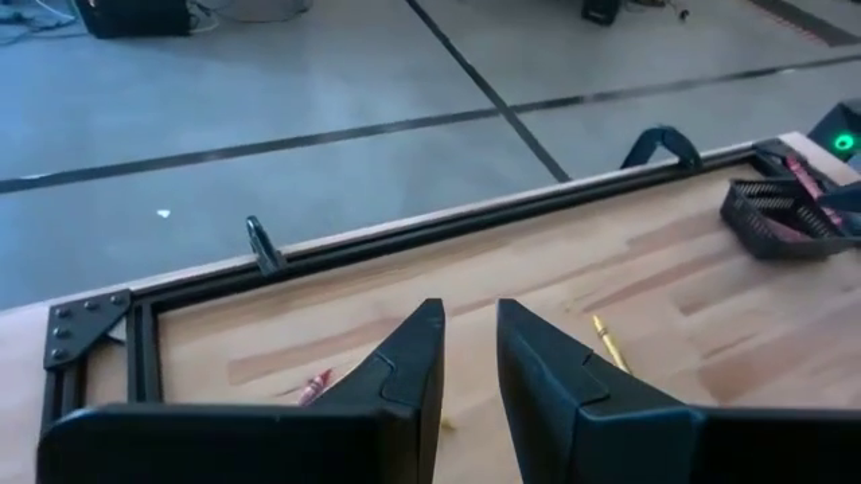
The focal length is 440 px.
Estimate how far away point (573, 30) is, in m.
3.222
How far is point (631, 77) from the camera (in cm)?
288.5
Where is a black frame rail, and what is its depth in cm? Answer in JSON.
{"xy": [85, 317], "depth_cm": 36.9}
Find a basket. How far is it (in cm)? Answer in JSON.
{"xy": [802, 241], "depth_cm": 51.9}
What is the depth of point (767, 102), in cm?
293.7
